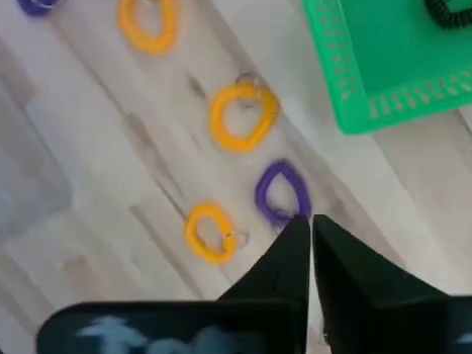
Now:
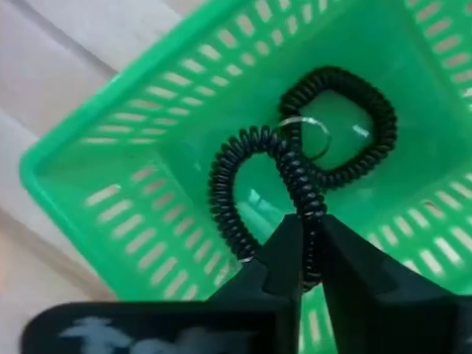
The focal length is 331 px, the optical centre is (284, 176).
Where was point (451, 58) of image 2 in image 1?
out of view
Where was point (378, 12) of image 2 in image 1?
out of view
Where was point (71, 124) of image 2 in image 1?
out of view
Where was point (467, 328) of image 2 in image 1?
on the gripper
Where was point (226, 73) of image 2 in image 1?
out of view
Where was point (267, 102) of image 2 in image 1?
out of view
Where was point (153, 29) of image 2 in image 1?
out of view
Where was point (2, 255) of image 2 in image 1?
[189, 22]
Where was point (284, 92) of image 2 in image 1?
out of view
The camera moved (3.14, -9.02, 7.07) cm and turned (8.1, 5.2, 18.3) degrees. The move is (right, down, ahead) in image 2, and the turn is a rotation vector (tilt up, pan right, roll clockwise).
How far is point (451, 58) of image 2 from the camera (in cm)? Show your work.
Same point in image 1: out of view, so can't triangulate
Depth by eye: about 12.7 cm
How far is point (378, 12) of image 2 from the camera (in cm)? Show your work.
Same point in image 1: out of view, so can't triangulate
Depth by eye: about 13.3 cm
